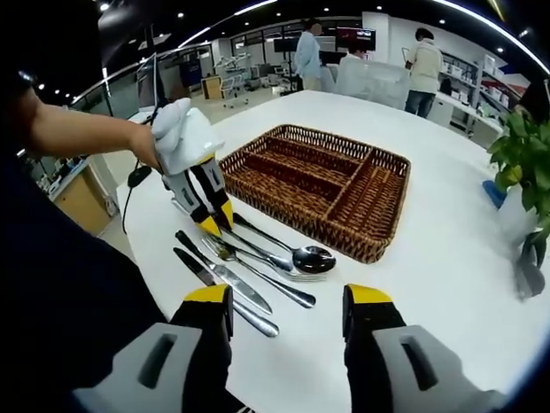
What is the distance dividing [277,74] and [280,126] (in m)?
5.286

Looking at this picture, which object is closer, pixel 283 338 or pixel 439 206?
pixel 283 338

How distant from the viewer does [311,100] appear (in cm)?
83.6

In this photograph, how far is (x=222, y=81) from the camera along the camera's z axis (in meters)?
3.263

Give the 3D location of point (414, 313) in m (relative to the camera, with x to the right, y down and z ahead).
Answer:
(0.186, 0.148, 0.170)

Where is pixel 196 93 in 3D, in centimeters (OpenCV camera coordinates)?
(-269.3, -373.5, 500.7)

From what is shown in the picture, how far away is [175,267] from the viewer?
272mm

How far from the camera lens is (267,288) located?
237 mm

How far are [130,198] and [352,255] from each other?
0.577 meters

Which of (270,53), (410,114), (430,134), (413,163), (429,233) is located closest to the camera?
(429,233)

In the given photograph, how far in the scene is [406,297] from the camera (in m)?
0.189

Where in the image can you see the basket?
(368, 253)

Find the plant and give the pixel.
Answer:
[523, 147]

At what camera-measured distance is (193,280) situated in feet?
0.832

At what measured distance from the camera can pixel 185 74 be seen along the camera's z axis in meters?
4.460

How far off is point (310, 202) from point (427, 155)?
43.8 cm

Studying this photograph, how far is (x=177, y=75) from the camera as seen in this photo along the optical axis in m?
4.318

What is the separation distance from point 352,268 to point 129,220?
0.495 metres

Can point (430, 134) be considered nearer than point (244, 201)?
No

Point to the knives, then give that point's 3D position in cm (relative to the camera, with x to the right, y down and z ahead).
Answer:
[240,286], at (-4.9, 11.3, 24.3)
